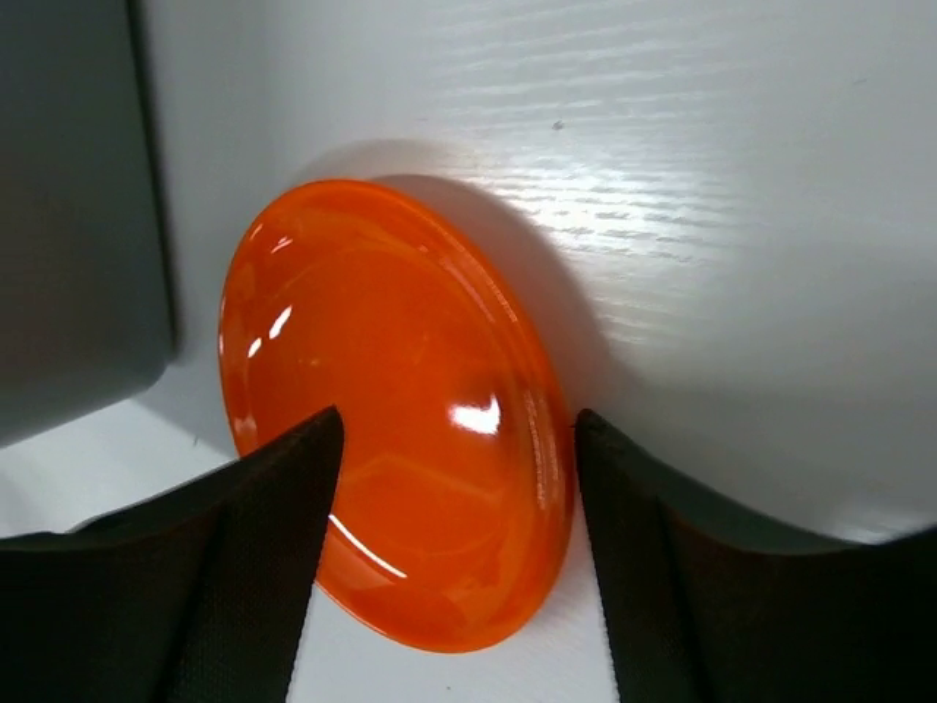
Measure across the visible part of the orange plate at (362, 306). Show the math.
Real span ≈ 13.9 cm
Edges: (273, 202), (525, 620)
Span in pixels = sqrt((525 - 273)^2 + (620 - 202)^2) = 488 px
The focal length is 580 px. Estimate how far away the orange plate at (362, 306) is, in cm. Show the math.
Distance = focal length * real span / span in pixels = 580 * 13.9 / 488 = 16.5 cm
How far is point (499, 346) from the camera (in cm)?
14.0
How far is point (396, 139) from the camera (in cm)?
16.2
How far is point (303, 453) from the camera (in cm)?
11.4
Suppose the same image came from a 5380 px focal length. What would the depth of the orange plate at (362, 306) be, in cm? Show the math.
Distance = focal length * real span / span in pixels = 5380 * 13.9 / 488 = 153.2 cm
